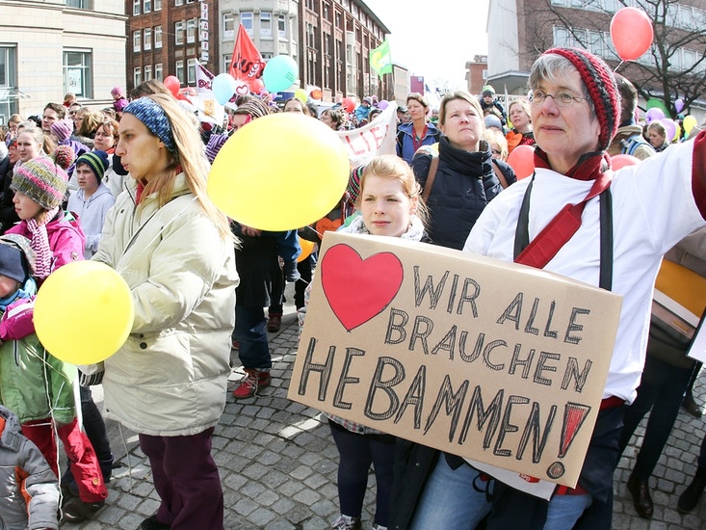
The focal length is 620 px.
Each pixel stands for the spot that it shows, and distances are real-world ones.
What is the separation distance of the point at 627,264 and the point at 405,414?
2.26 feet

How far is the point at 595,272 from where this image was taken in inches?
65.0

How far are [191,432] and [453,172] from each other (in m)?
1.93

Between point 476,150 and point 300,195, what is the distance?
1760 mm

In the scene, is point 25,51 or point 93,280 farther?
point 25,51

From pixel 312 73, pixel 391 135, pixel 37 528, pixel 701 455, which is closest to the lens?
pixel 37 528

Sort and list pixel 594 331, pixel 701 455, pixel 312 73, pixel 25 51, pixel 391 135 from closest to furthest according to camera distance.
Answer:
pixel 594 331, pixel 701 455, pixel 391 135, pixel 25 51, pixel 312 73

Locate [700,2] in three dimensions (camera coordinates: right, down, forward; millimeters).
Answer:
(18892, -14321, 35350)

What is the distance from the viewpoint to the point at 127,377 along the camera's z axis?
8.19ft

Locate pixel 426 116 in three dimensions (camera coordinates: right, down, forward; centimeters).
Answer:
(75, -155, 654)

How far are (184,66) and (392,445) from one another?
5951 centimetres

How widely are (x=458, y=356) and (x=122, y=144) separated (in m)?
1.77

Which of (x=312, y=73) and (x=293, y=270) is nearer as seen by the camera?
(x=293, y=270)

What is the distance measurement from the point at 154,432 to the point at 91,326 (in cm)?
69

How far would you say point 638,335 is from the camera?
5.54ft

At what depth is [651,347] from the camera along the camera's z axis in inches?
119

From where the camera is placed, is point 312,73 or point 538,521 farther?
point 312,73

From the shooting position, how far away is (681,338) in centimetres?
292

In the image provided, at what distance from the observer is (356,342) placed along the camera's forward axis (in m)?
1.61

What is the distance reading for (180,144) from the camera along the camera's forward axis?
8.58ft

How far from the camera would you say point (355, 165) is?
5.61m

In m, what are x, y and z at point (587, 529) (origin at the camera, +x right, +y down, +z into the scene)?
(0.66, 0.75, 1.83)

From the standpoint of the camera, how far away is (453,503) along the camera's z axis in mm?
1864
